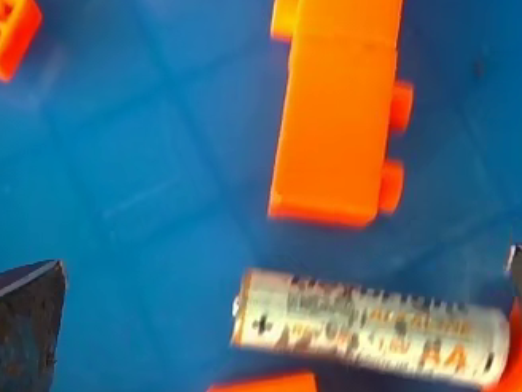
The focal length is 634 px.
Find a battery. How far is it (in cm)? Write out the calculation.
Pixel: (371, 327)
Edge pixels: (233, 305), (508, 352)
Size in the image = √((508 - 233)² + (352 - 305)²) = 279 px
Real size ≈ 4.7 cm
Distance from the camera = focal length × real size / size in the image = 634 × 4.7 / 279 = 10.7 cm
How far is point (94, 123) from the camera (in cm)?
12.2
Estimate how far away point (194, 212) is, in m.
0.12
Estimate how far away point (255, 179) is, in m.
0.12
